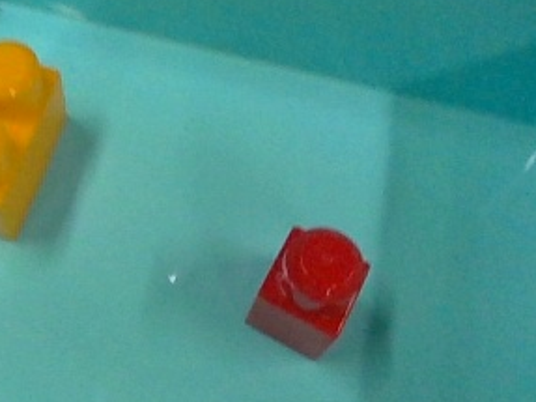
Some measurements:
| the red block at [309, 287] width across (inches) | 1.2 |
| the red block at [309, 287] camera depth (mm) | 244 |
